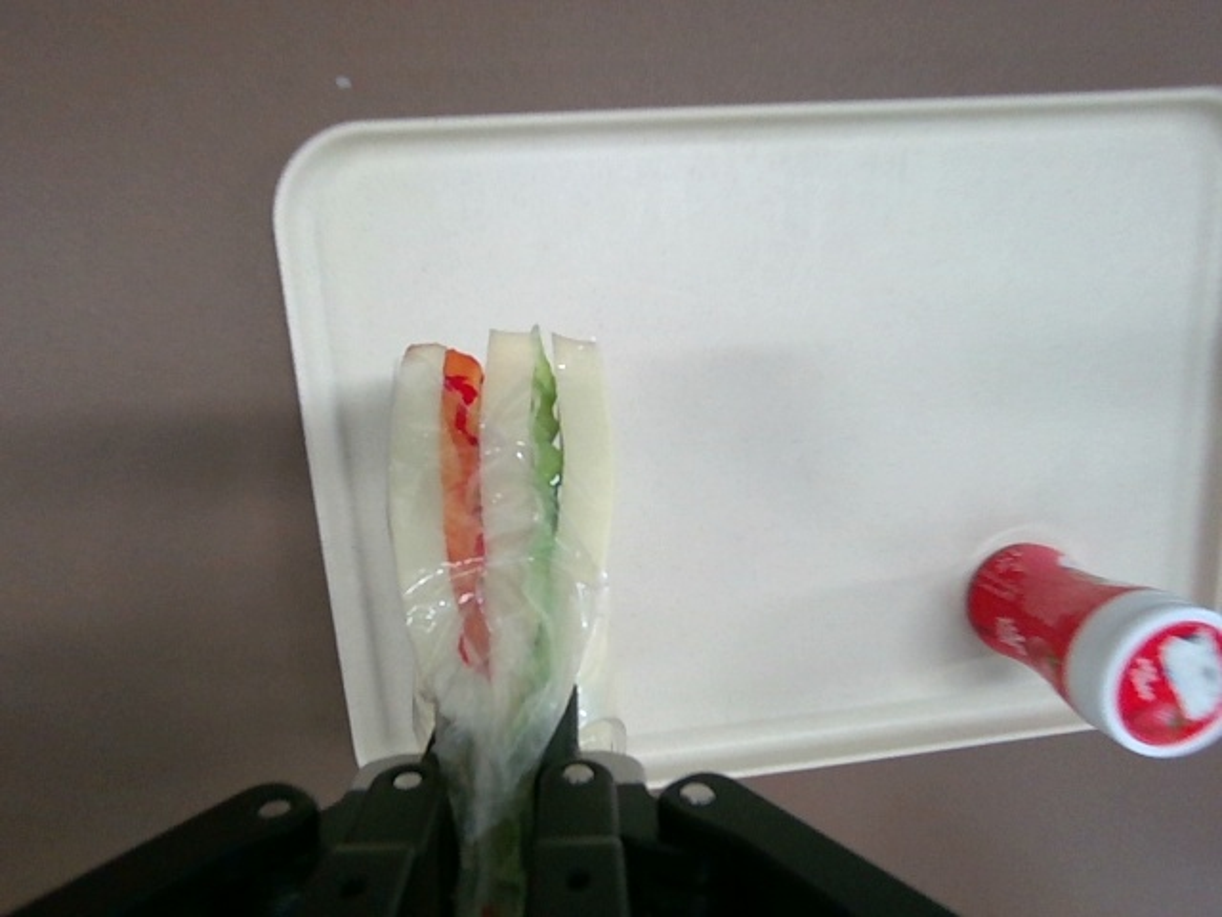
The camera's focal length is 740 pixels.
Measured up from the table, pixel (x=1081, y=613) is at 5.3 centimeters.
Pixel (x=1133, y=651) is 7.4 centimeters above the table.
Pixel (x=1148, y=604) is 6.6 centimeters above the table.
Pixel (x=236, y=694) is 0.0 centimeters above the table.
